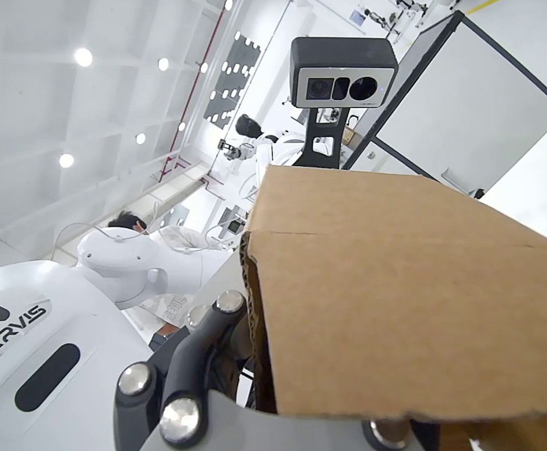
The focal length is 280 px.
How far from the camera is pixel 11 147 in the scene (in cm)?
357.3

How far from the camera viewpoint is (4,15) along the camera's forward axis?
2826 millimetres

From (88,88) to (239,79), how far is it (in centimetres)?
326.7

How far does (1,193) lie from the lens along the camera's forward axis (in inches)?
145.73

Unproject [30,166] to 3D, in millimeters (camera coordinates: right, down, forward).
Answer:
(-3311, -801, 3893)

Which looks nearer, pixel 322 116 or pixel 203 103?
pixel 322 116

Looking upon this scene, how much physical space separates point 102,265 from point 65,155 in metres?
4.912

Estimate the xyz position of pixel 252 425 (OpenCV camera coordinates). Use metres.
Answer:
(-0.005, 0.041, 0.055)

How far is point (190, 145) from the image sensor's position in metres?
6.977

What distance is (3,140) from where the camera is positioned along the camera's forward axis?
11.297 feet

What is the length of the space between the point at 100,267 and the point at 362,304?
49.8 cm

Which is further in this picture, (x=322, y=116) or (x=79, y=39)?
(x=79, y=39)

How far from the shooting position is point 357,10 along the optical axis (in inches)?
220.08

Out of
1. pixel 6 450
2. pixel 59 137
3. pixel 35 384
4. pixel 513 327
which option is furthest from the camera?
pixel 59 137

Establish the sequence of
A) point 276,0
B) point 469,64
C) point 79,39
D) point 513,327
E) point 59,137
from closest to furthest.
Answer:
point 513,327 → point 469,64 → point 79,39 → point 59,137 → point 276,0

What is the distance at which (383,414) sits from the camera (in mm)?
50

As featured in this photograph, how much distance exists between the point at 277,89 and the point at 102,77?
3496mm

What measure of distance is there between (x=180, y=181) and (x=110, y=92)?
244.2 cm

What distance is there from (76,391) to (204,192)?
646.5 centimetres

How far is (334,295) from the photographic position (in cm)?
7.0

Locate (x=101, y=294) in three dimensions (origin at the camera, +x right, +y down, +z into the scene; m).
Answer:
(-0.221, 0.090, 0.363)

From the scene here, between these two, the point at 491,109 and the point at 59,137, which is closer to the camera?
the point at 491,109

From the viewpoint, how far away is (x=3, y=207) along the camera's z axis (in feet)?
12.459
